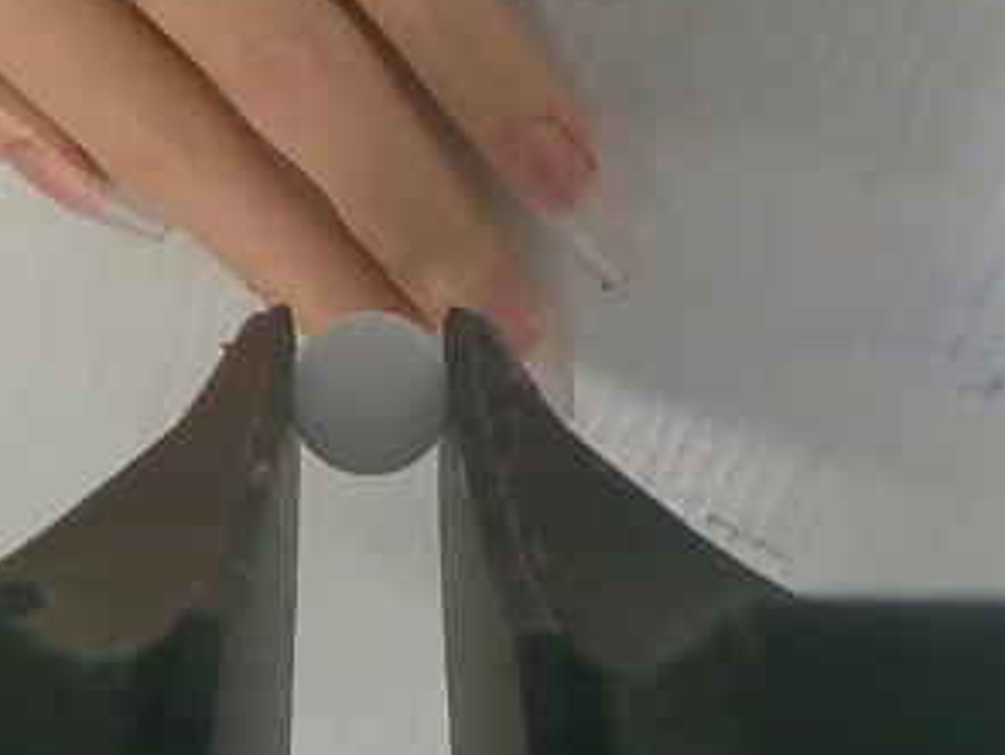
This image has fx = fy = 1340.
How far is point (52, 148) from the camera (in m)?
0.182
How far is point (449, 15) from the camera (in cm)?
15.8
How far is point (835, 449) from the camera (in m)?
0.166
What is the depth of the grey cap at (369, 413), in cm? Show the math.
True span ~ 1.6 cm
Edges: (369, 312), (369, 473)
Apparent span = 473 - 312 = 161 px
Depth = focal length * true span / apparent span = 1340 * 1.6 / 161 = 13.3 cm
